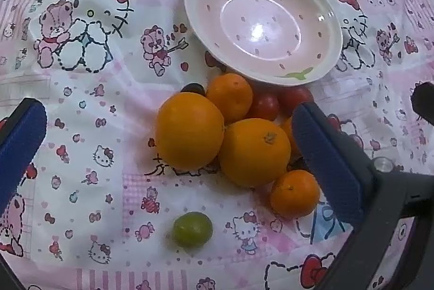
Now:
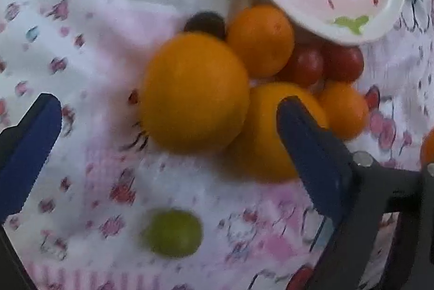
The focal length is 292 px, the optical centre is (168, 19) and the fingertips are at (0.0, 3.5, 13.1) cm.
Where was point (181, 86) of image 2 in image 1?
[177, 118]
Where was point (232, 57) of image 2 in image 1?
[209, 103]
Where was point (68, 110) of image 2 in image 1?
[108, 151]
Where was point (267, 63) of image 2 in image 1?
[232, 107]
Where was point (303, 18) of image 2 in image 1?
[259, 77]
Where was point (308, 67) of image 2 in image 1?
[267, 107]
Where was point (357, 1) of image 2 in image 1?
[303, 59]
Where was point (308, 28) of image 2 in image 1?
[263, 82]
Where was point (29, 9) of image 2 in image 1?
[78, 91]
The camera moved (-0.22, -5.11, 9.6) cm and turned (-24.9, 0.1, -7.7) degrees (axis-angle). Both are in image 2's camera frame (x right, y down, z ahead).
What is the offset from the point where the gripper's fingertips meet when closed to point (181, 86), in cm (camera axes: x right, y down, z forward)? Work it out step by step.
Same point in image 1: (177, 118)
Lens distortion: small
With the camera's turn undone = (177, 118) rotated by (24.9, -0.1, 7.7) degrees = (172, -12)
Shift in y = -12 - 86 = -98 px
Pixels from centre = -12 - 19 = -31 px
Depth = (focal length * move down - pixels from centre * move ahead) / shift = (292 * (-5.11) - (-31) * 9.6) / (-98) = (-1492.12 - (-297.6)) / (-98) = -1194.52 / (-98) = 12.2 cm
Right of the camera = (x - centre x) * depth / focal length = (181 - 168) * 12.2 / 292 = 0.5 cm
Down from the camera = (y - centre y) * depth / focal length = (86 - 19) * 12.2 / 292 = 2.8 cm
From the fingertips = (right, down, depth) - fingertips = (0.5, 2.8, 12.2) - (0.0, 3.5, 13.1) = (0.5, -0.7, -0.9) cm
If I closed now, would that point be between the fingertips? yes
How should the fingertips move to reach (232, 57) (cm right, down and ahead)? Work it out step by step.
Same point in image 1: (209, 103)
Lens distortion: small
With the camera's turn undone = (209, 103) rotated by (24.9, -0.1, 7.7) degrees = (204, -22)
Shift in y = -22 - 57 = -79 px
Pixels from centre = -22 - 19 = -41 px
Depth = (focal length * move down - pixels from centre * move ahead) / shift = (292 * (-5.11) - (-41) * 9.6) / (-79) = (-1492.12 - (-393.6)) / (-79) = -1098.52 / (-79) = 13.9 cm
Right of the camera = (x - centre x) * depth / focal length = (232 - 168) * 13.9 / 292 = 3.0 cm
Down from the camera = (y - centre y) * depth / focal length = (57 - 19) * 13.9 / 292 = 1.8 cm
From the fingertips = (right, down, depth) - fingertips = (3.0, 1.8, 13.9) - (0.0, 3.5, 13.1) = (3.0, -1.7, 0.8) cm
If I closed now, would that point be between the fingertips? maybe
